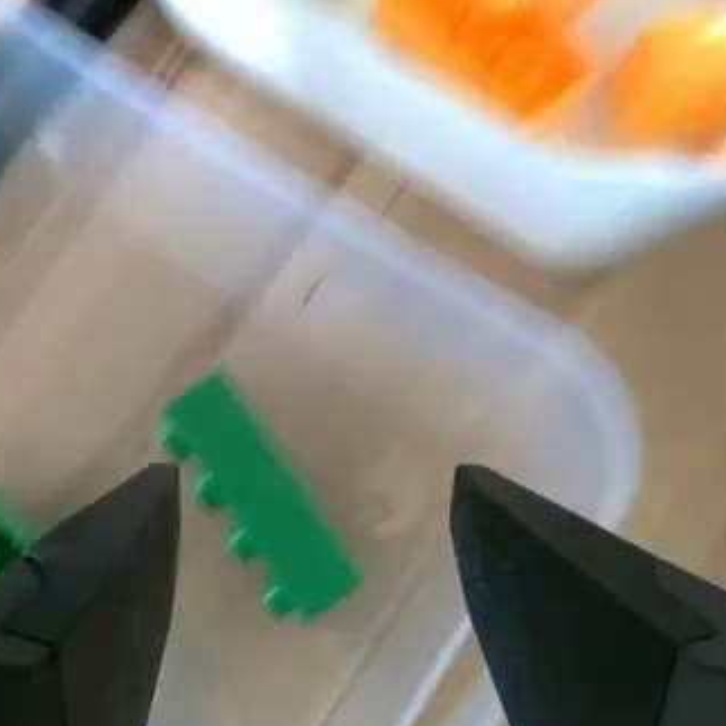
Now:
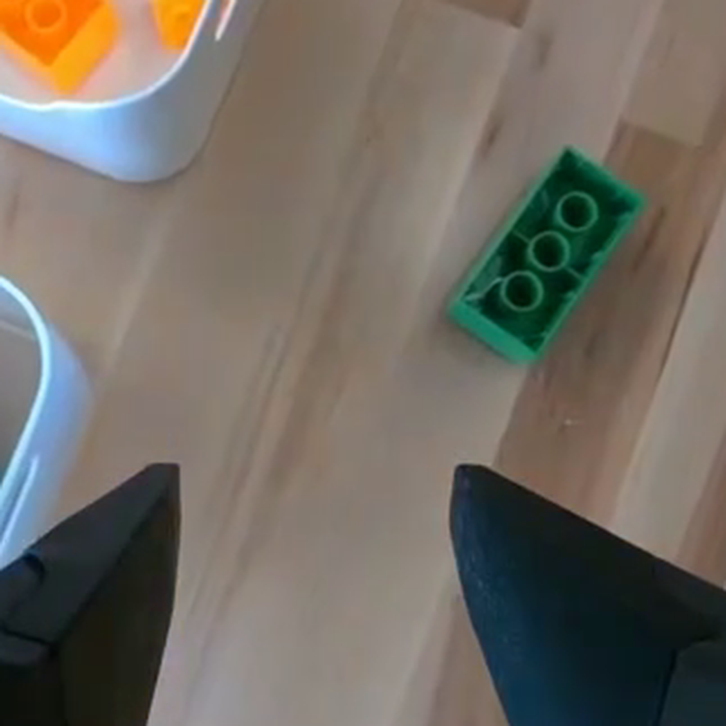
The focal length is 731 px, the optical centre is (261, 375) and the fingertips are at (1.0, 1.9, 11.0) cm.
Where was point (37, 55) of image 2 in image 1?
[519, 107]
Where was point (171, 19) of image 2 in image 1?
[668, 113]
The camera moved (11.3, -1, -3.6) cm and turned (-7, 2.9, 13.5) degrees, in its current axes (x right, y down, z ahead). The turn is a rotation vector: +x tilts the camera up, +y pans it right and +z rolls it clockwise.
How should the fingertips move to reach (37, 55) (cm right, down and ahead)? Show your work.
Same point in image 1: (519, 107)
Lens distortion: small
With the camera's turn undone = (519, 107) rotated by (7, -2.9, -13.5) degrees = (409, -46)
Shift in x = 409 - 37 = 372 px
Pixels from centre = 409 - 261 = 148 px
Depth = (focal length * move right - pixels from centre * move ahead) / shift = (731 * 11.3 - 148 * (-3.6)) / 372 = (8260.3 - (-532.8)) / 372 = 8793.1 / 372 = 23.6 cm
Right of the camera ~ -7.3 cm
Down from the camera ~ -10.5 cm
Offset = (right, down, depth) - fingertips = (-7.3, -10.5, 23.6) - (1.0, 1.9, 11.0) = (-8.3, -12.4, 12.6) cm
Is that point where the fingertips would close? no
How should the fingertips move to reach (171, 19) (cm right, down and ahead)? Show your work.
Same point in image 1: (668, 113)
Lens distortion: small
With the camera's turn undone = (668, 113) rotated by (7, -2.9, -13.5) degrees = (559, -73)
Shift in x = 559 - 171 = 388 px
Pixels from centre = 559 - 261 = 298 px
Depth = (focal length * move right - pixels from centre * move ahead) / shift = (731 * 11.3 - 298 * (-3.6)) / 388 = (8260.3 - (-1072.8)) / 388 = 9333.1 / 388 = 24.1 cm
Right of the camera = (x - centre x) * depth / focal length = (171 - 261) * 24.1 / 731 = -3.0 cm
Down from the camera = (y - centre y) * depth / focal length = (19 - 375) * 24.1 / 731 = -11.7 cm
Offset = (right, down, depth) - fingertips = (-3.0, -11.7, 24.1) - (1.0, 1.9, 11.0) = (-4.0, -13.6, 13.1) cm
Is that point where the fingertips would close? no
